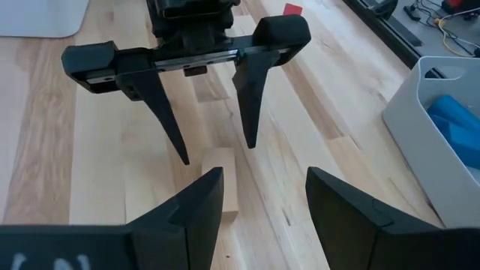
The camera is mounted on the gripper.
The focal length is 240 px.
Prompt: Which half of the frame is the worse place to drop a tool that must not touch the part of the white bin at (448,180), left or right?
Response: Right

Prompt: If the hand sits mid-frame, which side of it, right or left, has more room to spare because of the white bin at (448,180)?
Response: Left

